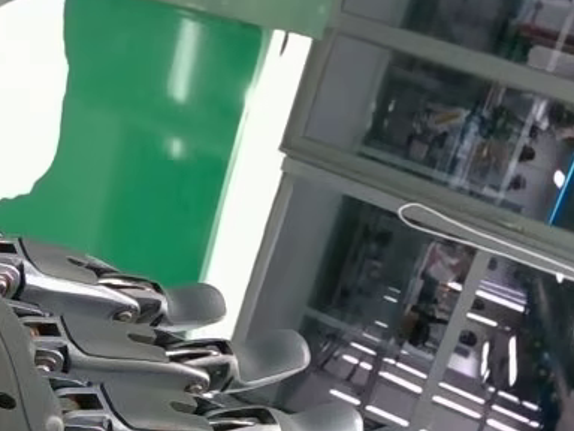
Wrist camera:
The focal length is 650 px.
Q: Which of these is closer to the viewer: the spot at (210, 177) or the spot at (444, 223)?
A: the spot at (210, 177)
Q: Please determine whether the spot at (227, 124) is closer to the camera than the spot at (32, 69). (yes/no)
A: no
Q: What's the z-distance of the spot at (552, 92) from the camera?
A: about 2.61 meters
Q: Depth reading at the spot at (497, 104)?
A: about 2.77 meters
Q: What is the distance between the spot at (210, 177) and the spot at (497, 104), measured point to point?
A: about 2.18 meters
Q: Distance of the spot at (444, 223) relative to the spot at (492, 219)?
A: about 0.20 meters
